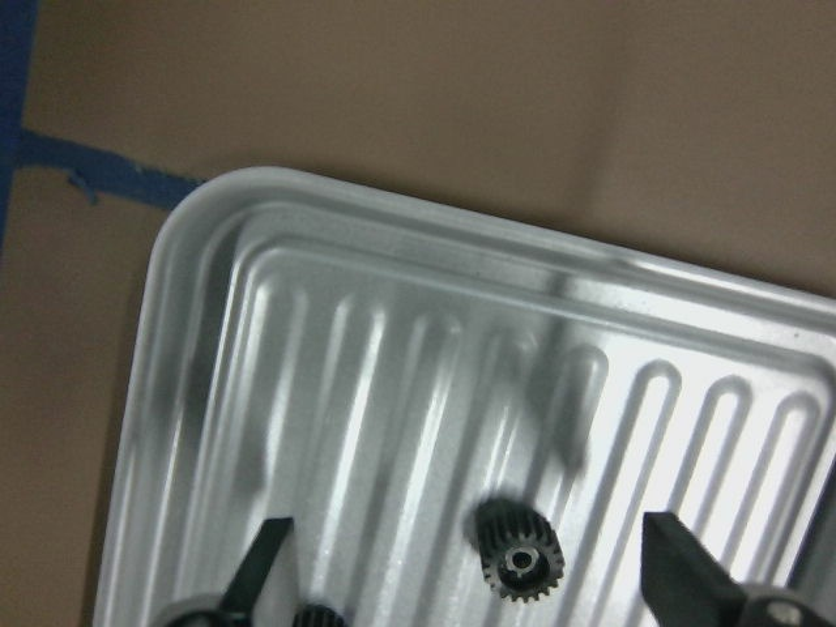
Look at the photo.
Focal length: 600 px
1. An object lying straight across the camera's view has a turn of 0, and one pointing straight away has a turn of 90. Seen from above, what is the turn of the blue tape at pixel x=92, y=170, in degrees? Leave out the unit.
16
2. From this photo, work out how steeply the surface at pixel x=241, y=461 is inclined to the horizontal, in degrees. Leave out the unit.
0
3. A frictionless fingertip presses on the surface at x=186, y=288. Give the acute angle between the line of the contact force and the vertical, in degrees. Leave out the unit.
25
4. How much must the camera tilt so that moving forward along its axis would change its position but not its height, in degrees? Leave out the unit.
79
